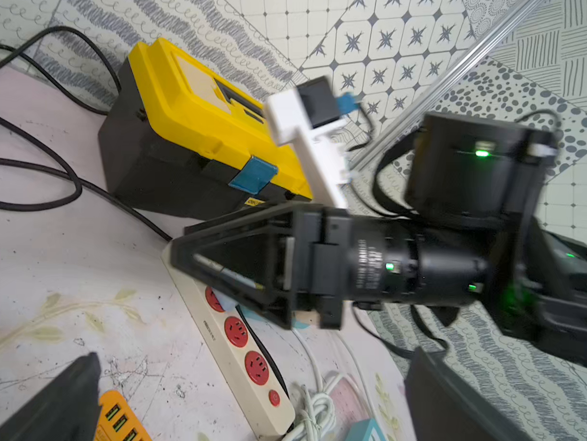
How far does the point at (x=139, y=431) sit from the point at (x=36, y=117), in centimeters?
Around 39.1 centimeters

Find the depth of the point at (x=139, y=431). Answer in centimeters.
Around 25.6 centimeters

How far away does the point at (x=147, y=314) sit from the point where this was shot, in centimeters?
Around 35.6 centimeters

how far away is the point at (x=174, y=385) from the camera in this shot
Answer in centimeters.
Around 33.4 centimeters

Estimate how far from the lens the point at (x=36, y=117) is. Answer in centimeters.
Around 39.2 centimeters

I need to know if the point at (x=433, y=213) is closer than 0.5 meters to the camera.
Yes

